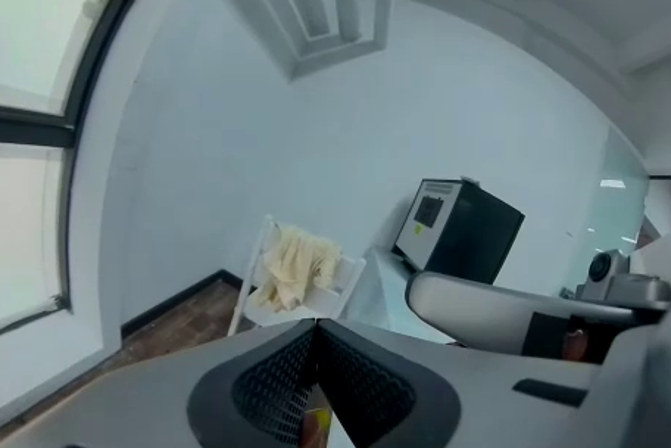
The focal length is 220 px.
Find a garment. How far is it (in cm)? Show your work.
Location: (302, 260)
Opposite edges: (282, 310), (310, 236)
Size in pixels = sqrt((310 - 282)^2 + (310 - 236)^2) = 79 px
Real size ≈ 24.0 cm
Depth = focal length * real size / size in pixels = 220 * 24.0 / 79 = 66.8 cm
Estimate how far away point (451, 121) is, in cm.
123.9
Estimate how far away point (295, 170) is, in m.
1.47
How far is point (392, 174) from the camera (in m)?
1.35
